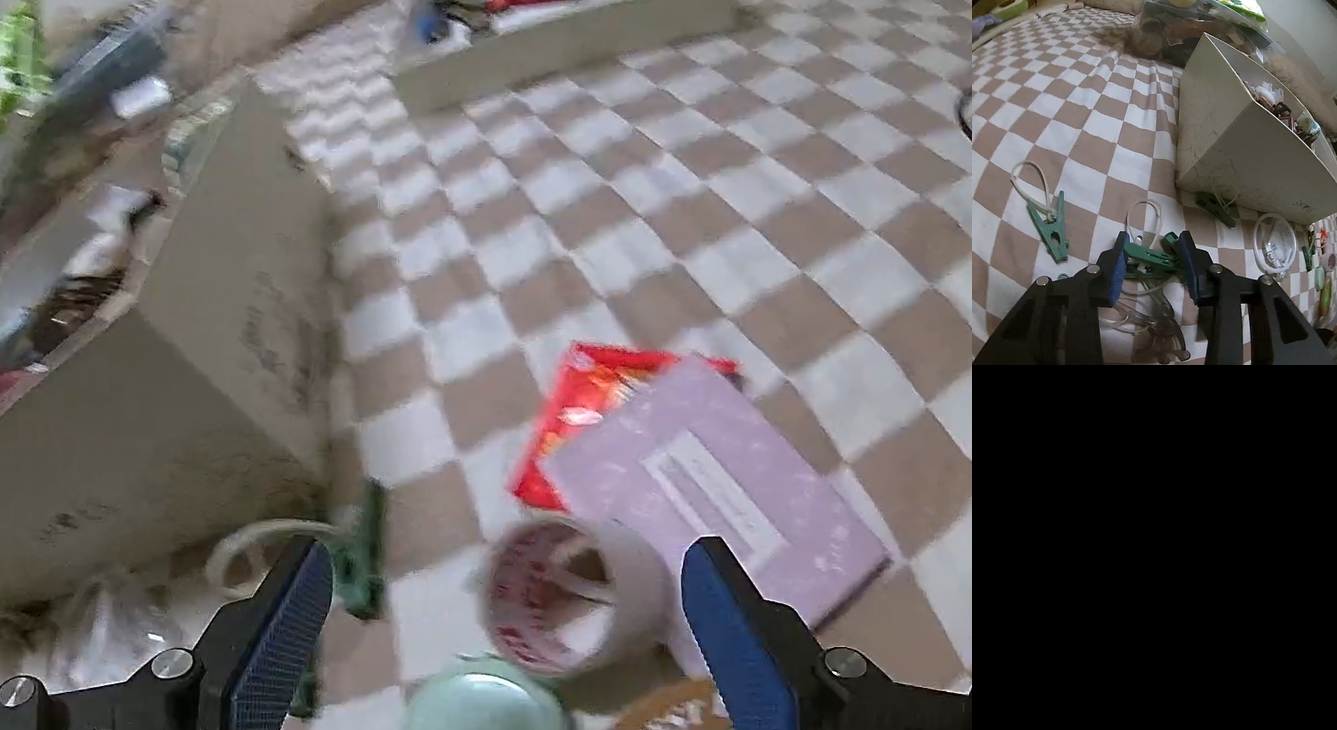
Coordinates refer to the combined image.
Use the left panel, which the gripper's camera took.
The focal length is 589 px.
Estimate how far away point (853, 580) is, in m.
0.13
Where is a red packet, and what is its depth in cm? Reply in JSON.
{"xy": [591, 394], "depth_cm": 20.2}
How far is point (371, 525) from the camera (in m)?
0.20
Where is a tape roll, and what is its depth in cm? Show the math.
Location: (572, 595)
Edge pixels: (483, 626), (659, 554)
Apparent size = √((659 - 483)² + (626 - 554)²) = 190 px
Real size ≈ 5.3 cm
Distance from the camera = focal length · real size / apparent size = 589 · 5.3 / 190 = 16.4 cm
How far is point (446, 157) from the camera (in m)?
0.36
